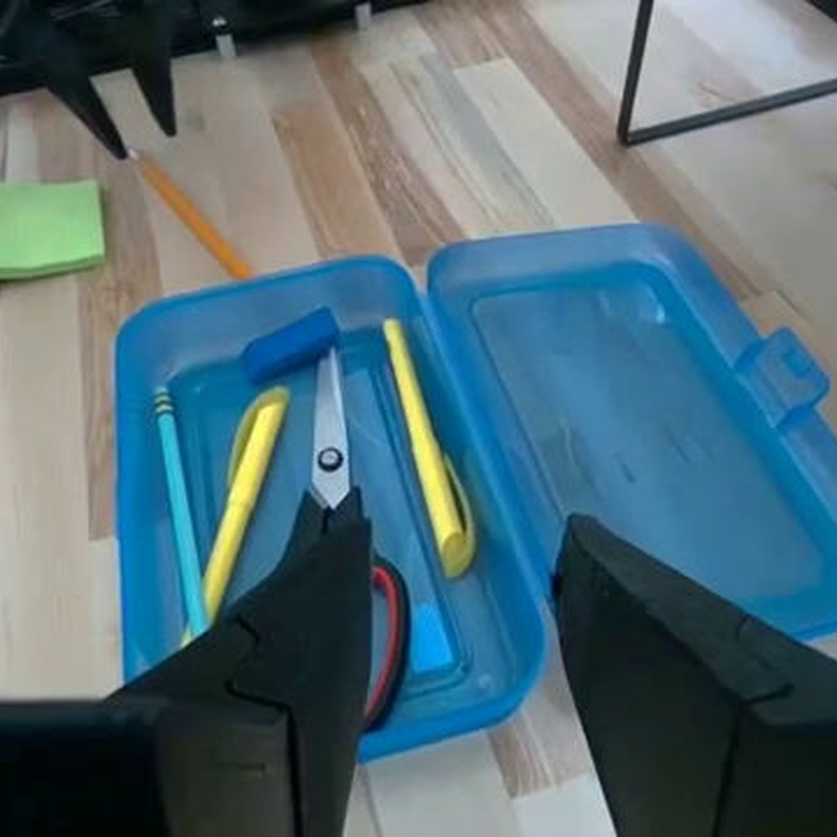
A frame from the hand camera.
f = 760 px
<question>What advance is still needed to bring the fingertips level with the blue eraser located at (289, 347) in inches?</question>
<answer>Approximately 10.3 inches.</answer>
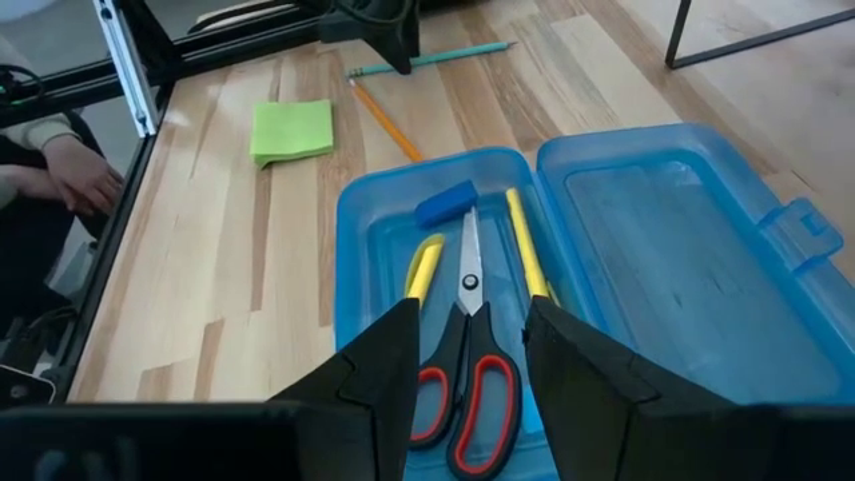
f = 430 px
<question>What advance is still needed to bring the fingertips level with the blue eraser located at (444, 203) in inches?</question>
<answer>Approximately 8.8 inches.</answer>
